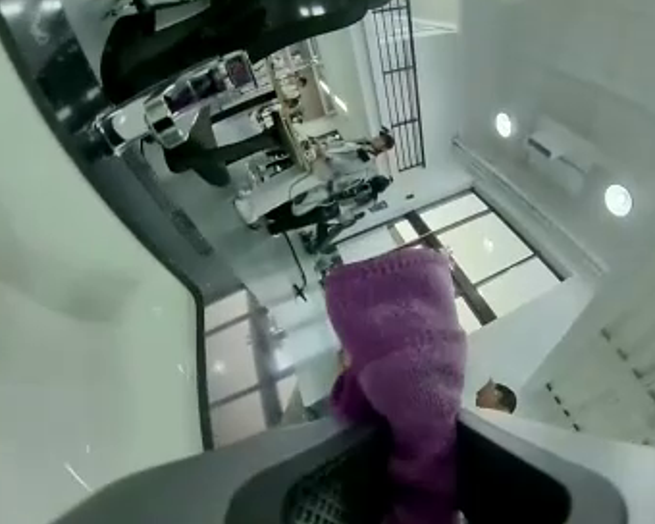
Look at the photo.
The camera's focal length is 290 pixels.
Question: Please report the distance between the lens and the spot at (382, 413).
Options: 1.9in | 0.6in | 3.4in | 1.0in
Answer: 3.4in

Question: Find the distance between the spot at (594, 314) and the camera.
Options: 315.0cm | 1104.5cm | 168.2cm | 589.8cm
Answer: 168.2cm

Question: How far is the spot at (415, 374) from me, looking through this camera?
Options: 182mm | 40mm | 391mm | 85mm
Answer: 85mm

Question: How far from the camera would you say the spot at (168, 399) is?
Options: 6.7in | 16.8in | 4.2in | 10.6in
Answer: 10.6in

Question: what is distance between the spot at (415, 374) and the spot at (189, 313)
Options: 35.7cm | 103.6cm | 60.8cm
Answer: 35.7cm

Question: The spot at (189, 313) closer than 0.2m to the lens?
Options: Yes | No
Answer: No

